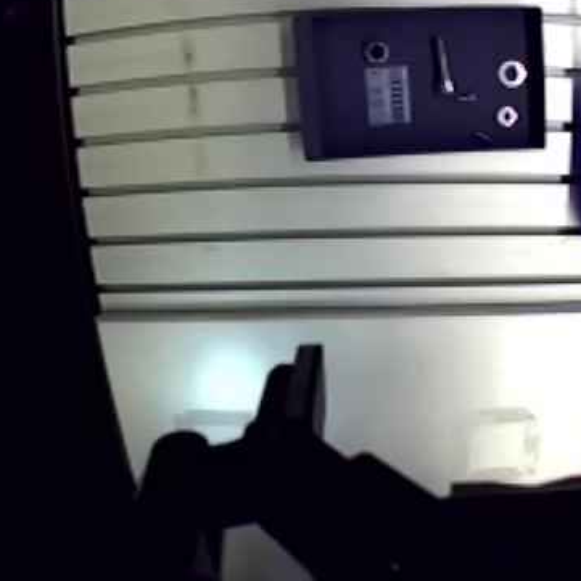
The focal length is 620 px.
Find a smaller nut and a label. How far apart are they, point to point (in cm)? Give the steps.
Smaller nut: at (507, 115), depth ≈ 52.3 cm
Label: at (387, 78), depth ≈ 51.4 cm
Offset across the image ≈ 11.1 cm
Depth offset = 52.3 - 51.4 = 0.9 cm
Straight-line distance = sqrt(offset across the image^2 + depth offset^2) = sqrt(11.1^2 + 0.9^2) = 11.1 cm
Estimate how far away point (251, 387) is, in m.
0.621
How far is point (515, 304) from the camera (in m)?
0.599
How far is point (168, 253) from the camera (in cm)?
57.6
